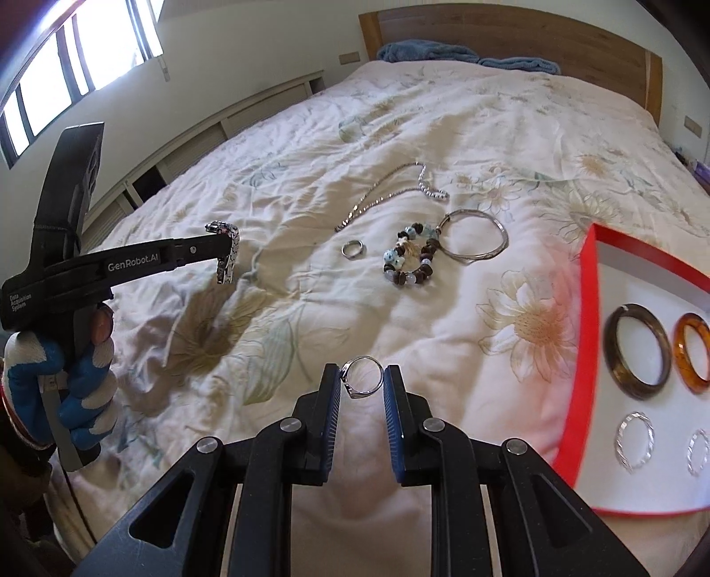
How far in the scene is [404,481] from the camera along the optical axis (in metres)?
0.066

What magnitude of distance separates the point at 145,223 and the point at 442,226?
639 mm

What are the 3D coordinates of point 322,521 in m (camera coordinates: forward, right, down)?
(0.113, -0.021, 0.119)

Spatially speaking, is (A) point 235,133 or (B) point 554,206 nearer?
(B) point 554,206

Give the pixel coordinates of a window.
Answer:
[66, 66]

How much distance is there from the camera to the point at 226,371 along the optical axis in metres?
0.195

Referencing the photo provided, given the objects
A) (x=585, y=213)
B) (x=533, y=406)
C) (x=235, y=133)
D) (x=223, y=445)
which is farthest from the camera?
(x=235, y=133)

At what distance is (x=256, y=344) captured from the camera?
206 mm

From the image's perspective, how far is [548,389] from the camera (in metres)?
0.138

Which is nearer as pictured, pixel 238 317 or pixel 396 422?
pixel 396 422

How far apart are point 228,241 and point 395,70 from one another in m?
1.313

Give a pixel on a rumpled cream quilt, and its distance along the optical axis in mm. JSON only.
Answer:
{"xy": [488, 132], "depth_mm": 363}

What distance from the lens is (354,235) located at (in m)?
0.265

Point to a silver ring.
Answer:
(364, 377)

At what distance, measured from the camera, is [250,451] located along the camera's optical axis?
6.8 centimetres

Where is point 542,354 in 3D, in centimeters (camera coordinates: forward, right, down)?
(15.1, 12.0, 3.4)

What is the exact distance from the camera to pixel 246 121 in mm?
1290

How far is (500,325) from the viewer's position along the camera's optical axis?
0.173 meters

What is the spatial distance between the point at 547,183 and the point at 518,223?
0.109m

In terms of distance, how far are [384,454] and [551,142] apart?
519 mm
